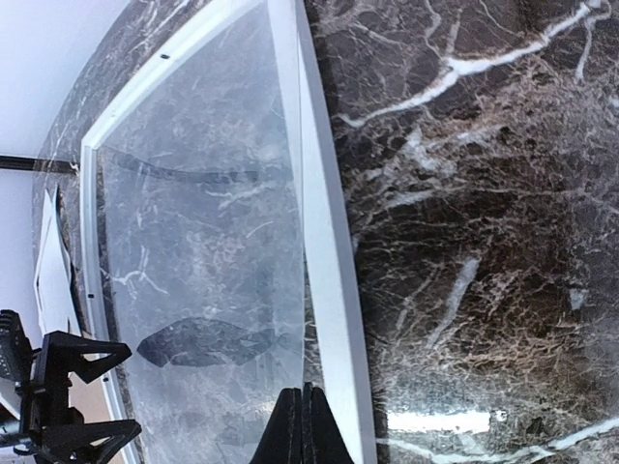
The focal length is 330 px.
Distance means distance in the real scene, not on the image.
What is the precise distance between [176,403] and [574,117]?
1.044ft

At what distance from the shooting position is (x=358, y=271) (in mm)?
147

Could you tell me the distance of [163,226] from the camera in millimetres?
242

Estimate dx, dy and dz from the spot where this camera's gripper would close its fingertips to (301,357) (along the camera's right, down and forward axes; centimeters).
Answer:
(0.0, 1.3, 7.1)

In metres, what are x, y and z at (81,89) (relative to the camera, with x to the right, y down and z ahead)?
(-0.357, -0.234, 0.424)

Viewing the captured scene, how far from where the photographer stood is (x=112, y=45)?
0.352 metres

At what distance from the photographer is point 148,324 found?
262 mm

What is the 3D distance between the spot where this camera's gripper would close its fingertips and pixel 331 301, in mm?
59

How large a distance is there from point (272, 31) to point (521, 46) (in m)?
0.141

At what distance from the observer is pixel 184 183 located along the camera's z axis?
0.741 ft

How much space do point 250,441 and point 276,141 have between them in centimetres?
18.9

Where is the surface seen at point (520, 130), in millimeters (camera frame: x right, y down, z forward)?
(85, -39, 104)

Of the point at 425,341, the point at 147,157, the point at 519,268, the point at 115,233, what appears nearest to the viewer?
the point at 519,268

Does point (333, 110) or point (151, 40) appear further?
point (151, 40)

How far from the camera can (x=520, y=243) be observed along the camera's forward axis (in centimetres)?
10.6

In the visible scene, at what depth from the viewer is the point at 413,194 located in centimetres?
13.2

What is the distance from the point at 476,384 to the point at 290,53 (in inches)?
7.39

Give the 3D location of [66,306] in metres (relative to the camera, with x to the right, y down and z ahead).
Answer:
(-0.384, 0.121, 0.440)

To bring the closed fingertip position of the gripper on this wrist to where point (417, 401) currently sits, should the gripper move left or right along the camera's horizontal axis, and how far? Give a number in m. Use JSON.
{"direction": "right", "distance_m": 0.051}

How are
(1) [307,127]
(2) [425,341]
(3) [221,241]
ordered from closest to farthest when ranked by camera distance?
(2) [425,341], (1) [307,127], (3) [221,241]

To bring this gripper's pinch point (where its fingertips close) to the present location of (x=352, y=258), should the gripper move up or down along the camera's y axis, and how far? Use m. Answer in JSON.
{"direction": "up", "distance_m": 0.040}

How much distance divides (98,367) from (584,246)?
375 mm

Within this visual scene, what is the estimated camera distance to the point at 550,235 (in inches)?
3.88

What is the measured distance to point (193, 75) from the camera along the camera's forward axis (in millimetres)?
225

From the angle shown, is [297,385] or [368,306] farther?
[297,385]

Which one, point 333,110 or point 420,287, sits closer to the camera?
point 420,287

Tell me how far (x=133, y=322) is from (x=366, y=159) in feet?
0.850
